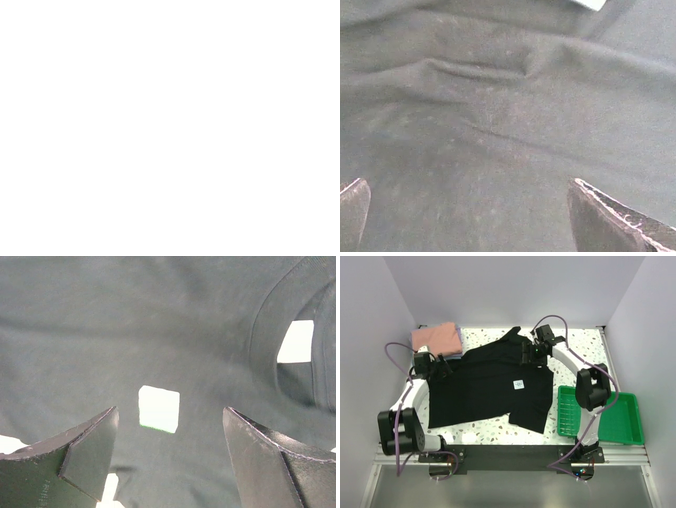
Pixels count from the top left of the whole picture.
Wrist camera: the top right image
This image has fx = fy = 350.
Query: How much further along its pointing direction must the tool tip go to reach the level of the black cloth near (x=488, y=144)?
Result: 7.4 cm.
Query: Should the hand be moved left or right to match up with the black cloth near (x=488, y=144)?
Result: Right.
